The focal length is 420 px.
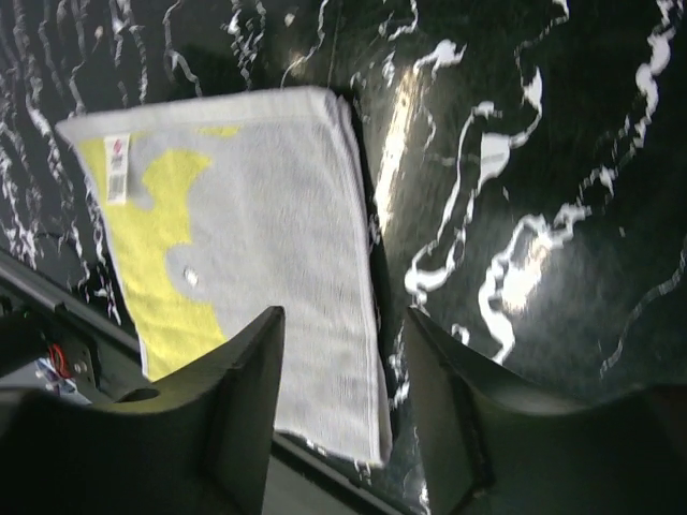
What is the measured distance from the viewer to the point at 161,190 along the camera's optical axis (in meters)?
0.289

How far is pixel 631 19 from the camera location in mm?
147

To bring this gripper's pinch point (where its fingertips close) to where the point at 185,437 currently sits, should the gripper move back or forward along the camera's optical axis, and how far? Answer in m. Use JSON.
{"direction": "back", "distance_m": 0.096}

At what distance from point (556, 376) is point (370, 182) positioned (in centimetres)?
13.6

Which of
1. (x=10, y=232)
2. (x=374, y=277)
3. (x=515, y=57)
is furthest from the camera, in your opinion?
(x=10, y=232)

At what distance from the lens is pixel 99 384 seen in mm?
478

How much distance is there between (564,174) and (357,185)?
9.6 cm

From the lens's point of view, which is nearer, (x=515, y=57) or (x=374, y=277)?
(x=515, y=57)

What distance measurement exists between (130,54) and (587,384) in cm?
33.1

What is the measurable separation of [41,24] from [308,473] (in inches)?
15.73

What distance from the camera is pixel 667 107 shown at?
151 mm

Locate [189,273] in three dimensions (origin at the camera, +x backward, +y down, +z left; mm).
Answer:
(-311, 8, 117)

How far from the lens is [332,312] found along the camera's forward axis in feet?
0.834

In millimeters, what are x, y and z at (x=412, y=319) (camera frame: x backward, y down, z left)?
(-131, 18, -20)

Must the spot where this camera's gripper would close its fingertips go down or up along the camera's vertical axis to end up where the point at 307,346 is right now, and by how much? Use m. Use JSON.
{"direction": "down", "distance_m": 0.036}

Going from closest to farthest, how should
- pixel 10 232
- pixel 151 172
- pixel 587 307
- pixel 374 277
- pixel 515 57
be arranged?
1. pixel 515 57
2. pixel 587 307
3. pixel 374 277
4. pixel 151 172
5. pixel 10 232

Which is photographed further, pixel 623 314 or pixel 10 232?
pixel 10 232

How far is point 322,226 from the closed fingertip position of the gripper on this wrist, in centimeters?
9.5

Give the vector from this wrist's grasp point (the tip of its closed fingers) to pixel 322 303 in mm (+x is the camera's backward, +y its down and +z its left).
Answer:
(-106, 5, 14)

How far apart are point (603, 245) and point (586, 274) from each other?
15 millimetres

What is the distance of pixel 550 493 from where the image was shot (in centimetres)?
4.5

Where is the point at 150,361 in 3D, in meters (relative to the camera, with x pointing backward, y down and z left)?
(-0.384, 0.091, 0.181)

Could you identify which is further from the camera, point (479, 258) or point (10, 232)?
point (10, 232)

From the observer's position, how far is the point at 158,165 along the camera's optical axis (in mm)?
281

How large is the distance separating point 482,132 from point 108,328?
407 millimetres

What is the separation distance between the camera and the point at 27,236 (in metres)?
0.439

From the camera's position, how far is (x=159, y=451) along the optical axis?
5.0 centimetres
